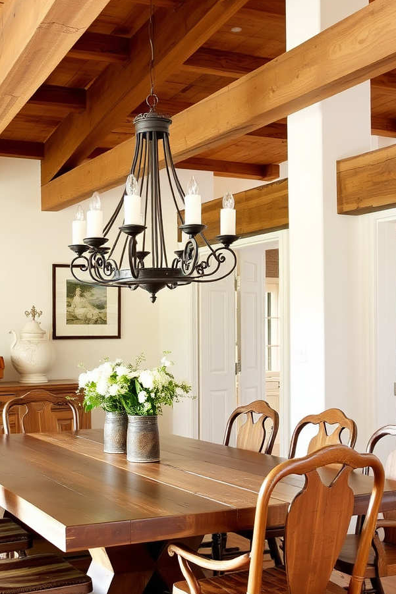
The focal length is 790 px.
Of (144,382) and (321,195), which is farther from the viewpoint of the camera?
(321,195)

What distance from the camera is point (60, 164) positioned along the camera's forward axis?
265 inches

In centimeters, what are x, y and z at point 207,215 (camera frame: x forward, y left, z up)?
(671, -8, 69)

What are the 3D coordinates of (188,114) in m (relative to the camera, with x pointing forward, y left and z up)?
(4.60, 0.06, 1.07)

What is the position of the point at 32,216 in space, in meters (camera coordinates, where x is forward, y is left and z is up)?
(7.08, 1.50, 0.73)

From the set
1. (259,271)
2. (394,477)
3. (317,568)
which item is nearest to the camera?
(317,568)

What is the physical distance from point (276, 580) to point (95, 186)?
12.1 ft

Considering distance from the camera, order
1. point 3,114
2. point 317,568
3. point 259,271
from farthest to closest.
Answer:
point 259,271 > point 3,114 > point 317,568

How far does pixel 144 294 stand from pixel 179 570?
4.55m

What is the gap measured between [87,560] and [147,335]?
4.07 metres

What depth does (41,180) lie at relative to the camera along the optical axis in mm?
7137

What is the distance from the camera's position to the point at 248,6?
16.7ft

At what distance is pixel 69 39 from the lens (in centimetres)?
311

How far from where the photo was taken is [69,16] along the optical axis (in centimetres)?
292

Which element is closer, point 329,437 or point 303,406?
point 329,437

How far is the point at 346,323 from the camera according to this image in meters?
4.73

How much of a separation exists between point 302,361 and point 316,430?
42 centimetres

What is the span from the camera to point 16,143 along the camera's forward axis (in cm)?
701

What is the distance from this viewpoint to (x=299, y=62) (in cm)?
369

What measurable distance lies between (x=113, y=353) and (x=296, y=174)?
124 inches

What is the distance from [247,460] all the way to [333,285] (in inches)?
57.0

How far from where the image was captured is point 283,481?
3.11m

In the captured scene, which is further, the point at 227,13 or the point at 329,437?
the point at 227,13
